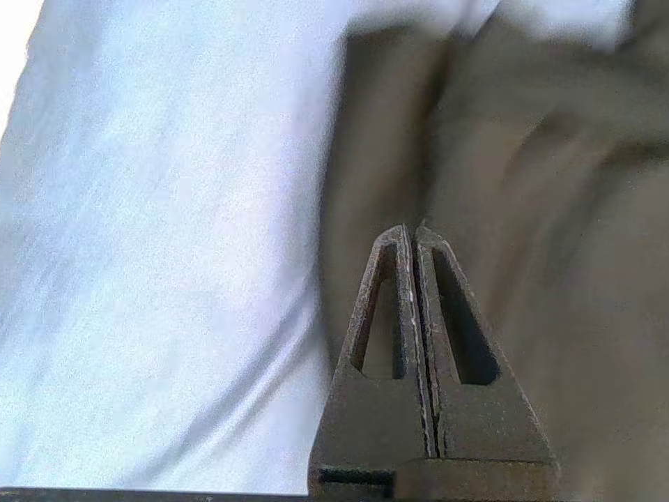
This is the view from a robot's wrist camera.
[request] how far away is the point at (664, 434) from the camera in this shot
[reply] around 25cm
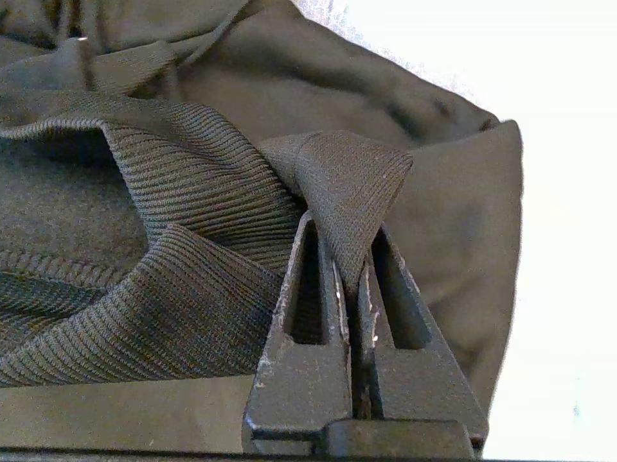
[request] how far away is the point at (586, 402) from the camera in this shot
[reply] around 27cm
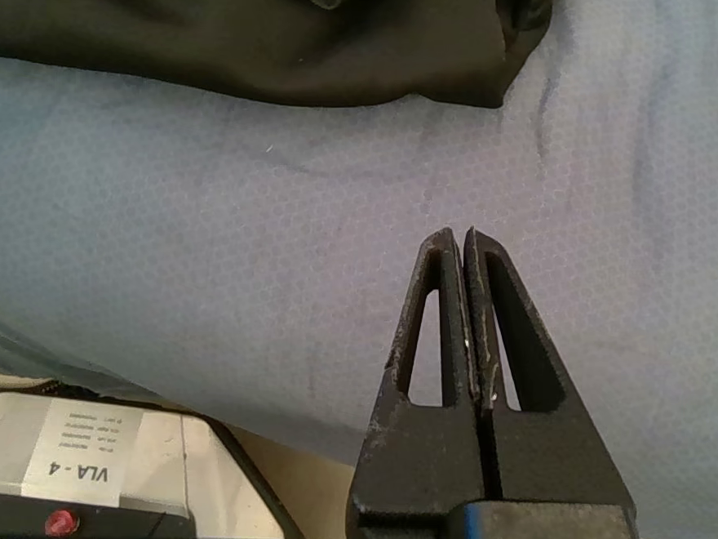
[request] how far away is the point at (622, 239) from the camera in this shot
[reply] around 29cm
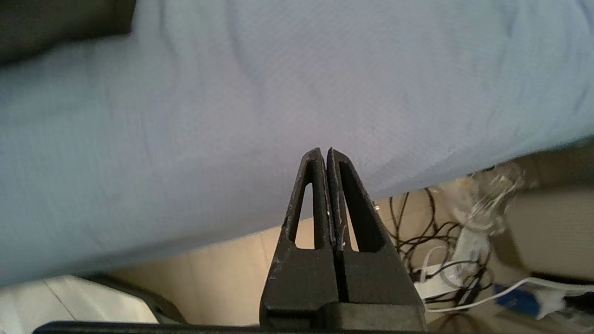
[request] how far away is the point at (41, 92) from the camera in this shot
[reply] around 27cm
